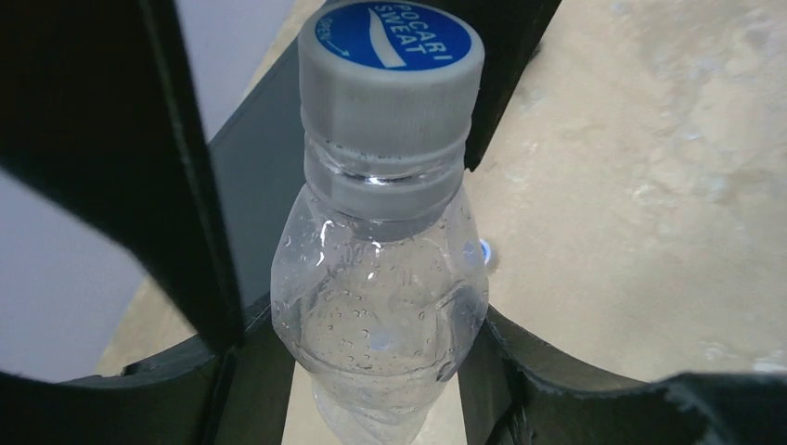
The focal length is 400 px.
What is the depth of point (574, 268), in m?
0.317
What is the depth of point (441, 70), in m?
0.060
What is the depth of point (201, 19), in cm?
56.0
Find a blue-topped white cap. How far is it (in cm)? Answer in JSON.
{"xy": [392, 55], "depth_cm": 6.1}
